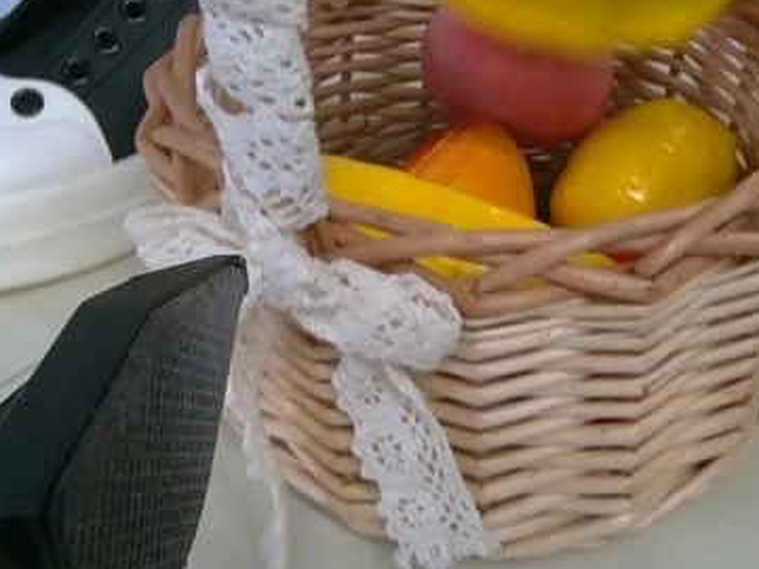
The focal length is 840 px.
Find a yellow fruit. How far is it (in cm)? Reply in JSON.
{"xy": [663, 154], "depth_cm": 26.0}
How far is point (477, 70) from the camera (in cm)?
26.9
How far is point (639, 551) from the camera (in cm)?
21.3
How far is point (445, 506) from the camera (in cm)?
18.8
